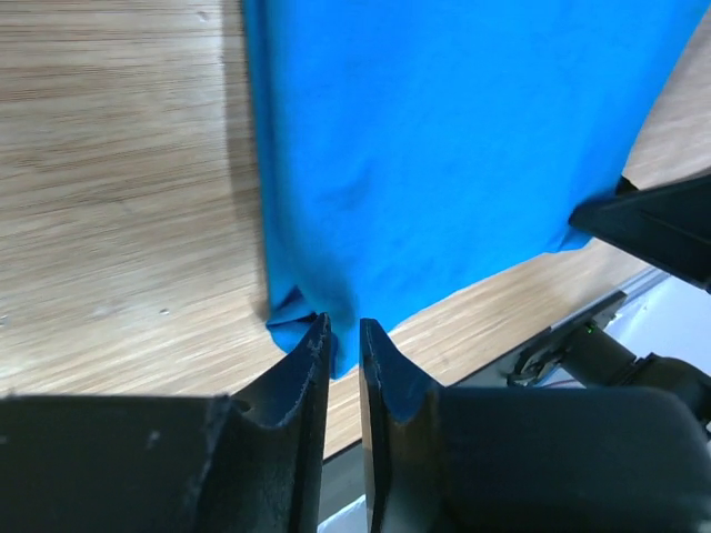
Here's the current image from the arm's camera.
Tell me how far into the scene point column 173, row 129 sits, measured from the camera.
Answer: 0.116 metres
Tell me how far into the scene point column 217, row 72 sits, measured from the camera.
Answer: 0.113 metres
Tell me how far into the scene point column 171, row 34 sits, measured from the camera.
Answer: 0.102 metres
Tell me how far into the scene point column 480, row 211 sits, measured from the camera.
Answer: 0.204 metres
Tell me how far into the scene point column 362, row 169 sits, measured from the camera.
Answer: 0.143 metres
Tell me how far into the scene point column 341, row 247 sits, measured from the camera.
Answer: 0.154 metres
